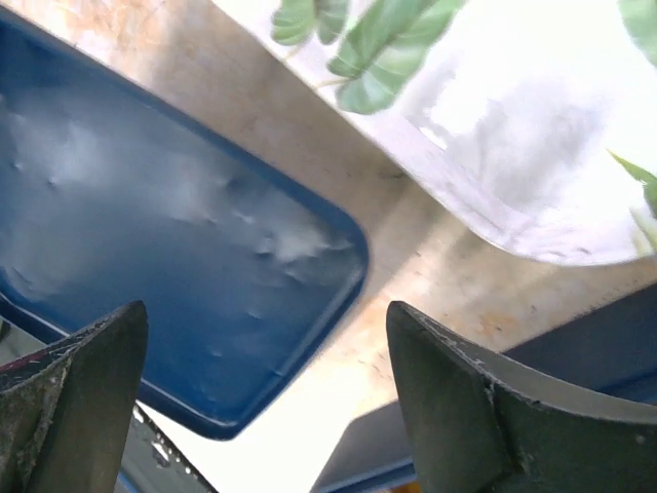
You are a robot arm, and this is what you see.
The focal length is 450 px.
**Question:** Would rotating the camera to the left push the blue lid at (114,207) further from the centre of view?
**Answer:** No

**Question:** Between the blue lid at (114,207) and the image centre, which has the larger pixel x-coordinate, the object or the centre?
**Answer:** The centre

